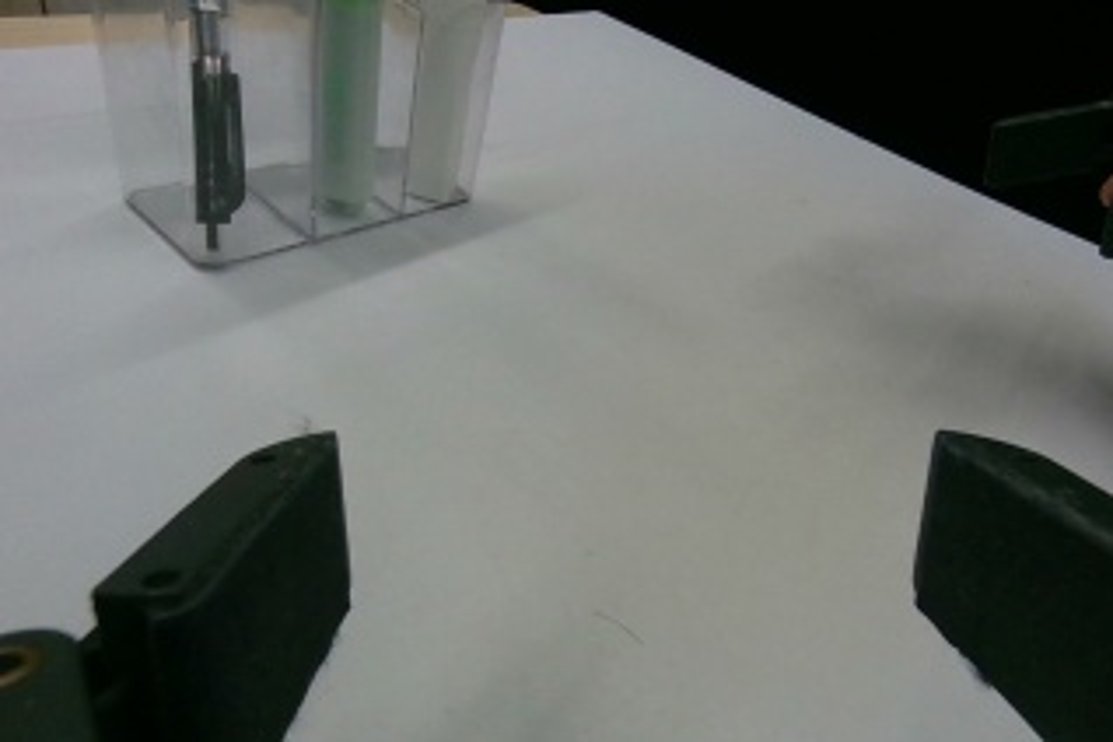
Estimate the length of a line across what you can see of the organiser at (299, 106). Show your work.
Real size ≈ 13.1 cm
Edges: (113, 133), (481, 133)
Apparent size = 481 − 113 = 368 px
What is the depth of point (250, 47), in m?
0.22
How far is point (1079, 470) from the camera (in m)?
0.29
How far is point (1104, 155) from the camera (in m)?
0.28
